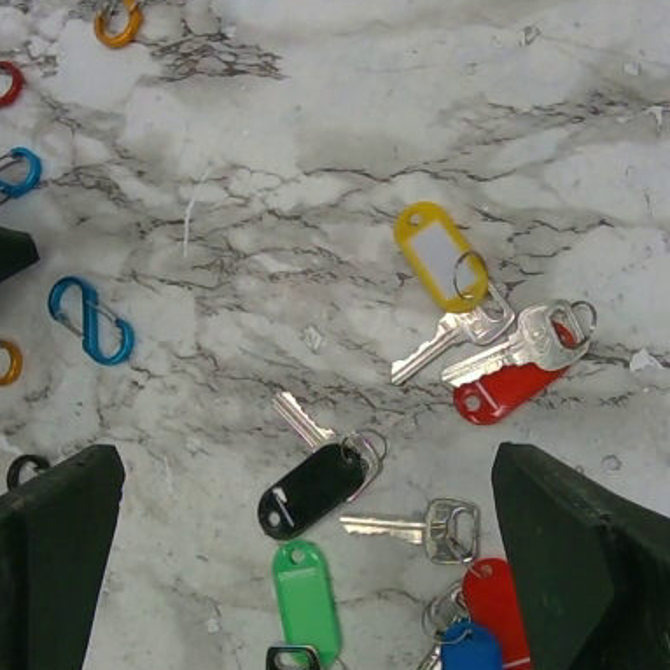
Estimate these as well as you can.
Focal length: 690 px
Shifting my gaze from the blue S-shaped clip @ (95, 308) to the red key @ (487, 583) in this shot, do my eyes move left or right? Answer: right
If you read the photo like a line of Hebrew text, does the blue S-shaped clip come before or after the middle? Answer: after
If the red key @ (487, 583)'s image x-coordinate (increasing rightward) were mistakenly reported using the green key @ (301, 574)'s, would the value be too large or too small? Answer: too small
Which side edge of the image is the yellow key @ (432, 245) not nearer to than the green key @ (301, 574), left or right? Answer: left
